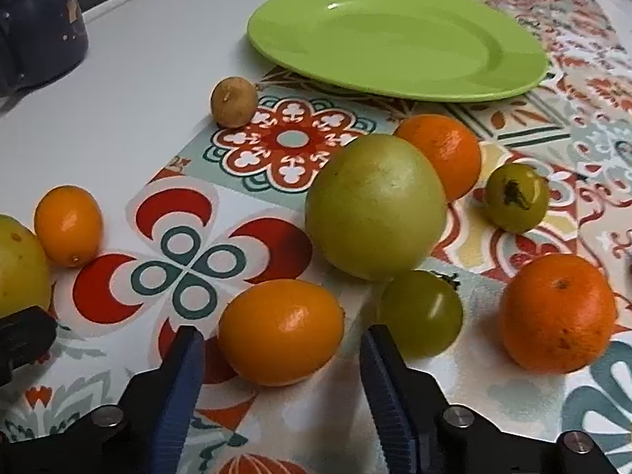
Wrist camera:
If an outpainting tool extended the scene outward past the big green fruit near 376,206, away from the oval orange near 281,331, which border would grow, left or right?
Right

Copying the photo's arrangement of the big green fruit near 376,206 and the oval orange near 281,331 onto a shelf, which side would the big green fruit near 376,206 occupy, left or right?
Right

